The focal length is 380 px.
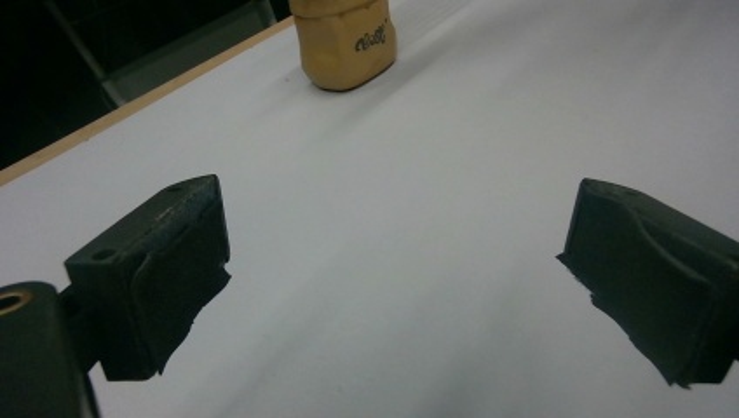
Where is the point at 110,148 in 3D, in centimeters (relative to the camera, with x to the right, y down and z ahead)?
(-23.1, -5.4, 33.5)

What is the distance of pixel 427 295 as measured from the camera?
16.5 cm

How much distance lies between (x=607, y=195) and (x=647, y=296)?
0.022m

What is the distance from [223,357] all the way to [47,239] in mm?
185

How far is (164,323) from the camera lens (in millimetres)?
73

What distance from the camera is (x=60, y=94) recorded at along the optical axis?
1314 millimetres

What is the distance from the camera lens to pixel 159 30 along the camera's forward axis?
60.46 inches

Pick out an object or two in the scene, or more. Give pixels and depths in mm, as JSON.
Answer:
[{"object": "holder", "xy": [345, 42], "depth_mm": 287}]

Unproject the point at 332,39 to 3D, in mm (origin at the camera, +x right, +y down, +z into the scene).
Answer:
(-29, -129, 286)

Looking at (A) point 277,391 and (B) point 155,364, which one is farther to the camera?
(A) point 277,391

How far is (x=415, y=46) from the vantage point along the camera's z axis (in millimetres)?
352

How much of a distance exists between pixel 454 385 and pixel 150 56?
5.900 feet

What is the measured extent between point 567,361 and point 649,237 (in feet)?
0.268

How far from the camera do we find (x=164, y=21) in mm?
1545

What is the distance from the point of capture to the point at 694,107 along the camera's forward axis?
21.4 cm

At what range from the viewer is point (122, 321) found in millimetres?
66

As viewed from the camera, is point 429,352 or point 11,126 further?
point 11,126

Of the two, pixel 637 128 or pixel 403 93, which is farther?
pixel 403 93
